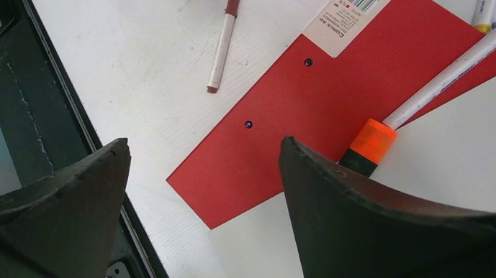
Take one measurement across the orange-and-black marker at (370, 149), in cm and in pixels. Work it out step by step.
Real size ≈ 2.7 cm
Edge pixels: (355, 139), (382, 158)
Size in the image = sqrt((382 - 355)^2 + (158 - 139)^2) = 33 px
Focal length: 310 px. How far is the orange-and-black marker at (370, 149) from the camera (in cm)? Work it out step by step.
Distance = focal length * real size / size in the image = 310 * 2.7 / 33 = 25.4 cm
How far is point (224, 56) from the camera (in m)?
0.355
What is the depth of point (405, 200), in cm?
7.5
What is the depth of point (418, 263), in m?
0.056
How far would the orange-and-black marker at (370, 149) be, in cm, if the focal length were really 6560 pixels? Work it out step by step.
Distance = focal length * real size / size in the image = 6560 * 2.7 / 33 = 536.7 cm
